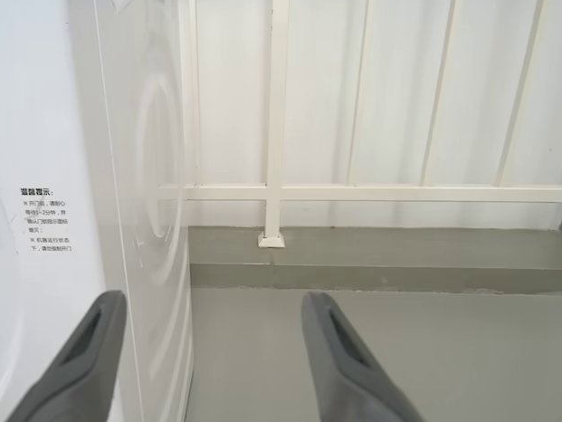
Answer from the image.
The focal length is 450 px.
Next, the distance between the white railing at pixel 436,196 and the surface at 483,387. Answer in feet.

1.9

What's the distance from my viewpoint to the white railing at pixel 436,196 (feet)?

4.4

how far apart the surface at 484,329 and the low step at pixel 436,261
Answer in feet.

0.8

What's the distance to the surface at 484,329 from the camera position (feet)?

3.6

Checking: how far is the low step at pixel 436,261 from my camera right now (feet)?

4.2

